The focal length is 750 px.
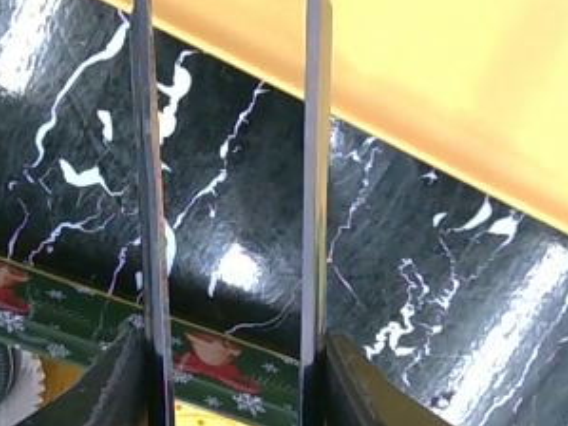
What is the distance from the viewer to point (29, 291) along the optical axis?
24.9cm

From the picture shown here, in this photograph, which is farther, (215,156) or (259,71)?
(215,156)

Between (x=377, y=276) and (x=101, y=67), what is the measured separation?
0.12m

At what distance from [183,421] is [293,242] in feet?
0.26

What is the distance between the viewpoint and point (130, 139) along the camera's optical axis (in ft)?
0.85

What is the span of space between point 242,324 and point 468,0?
13.8 cm

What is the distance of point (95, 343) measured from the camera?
23.5 centimetres

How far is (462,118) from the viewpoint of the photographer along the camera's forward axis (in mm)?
259

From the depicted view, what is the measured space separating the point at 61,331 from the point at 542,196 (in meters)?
0.17

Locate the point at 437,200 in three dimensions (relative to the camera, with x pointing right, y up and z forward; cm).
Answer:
(5.5, 0.4, 27.0)

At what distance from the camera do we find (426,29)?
250 mm

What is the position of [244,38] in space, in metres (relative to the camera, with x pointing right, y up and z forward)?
(-0.013, 0.057, 0.246)

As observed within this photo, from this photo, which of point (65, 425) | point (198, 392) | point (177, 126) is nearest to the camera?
point (65, 425)

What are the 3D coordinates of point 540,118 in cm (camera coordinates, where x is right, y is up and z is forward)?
(8.7, 3.2, 26.0)

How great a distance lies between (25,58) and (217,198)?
8.1 cm

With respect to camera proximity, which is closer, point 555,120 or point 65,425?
point 65,425

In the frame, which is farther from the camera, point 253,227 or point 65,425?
point 253,227

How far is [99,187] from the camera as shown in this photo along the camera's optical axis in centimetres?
26.4

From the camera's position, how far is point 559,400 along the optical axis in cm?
29.3

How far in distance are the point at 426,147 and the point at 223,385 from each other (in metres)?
0.10

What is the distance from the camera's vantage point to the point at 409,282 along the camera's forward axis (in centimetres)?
27.8

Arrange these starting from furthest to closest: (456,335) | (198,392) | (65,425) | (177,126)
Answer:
(456,335) > (177,126) > (198,392) > (65,425)

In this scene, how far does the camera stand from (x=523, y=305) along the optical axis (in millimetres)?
282
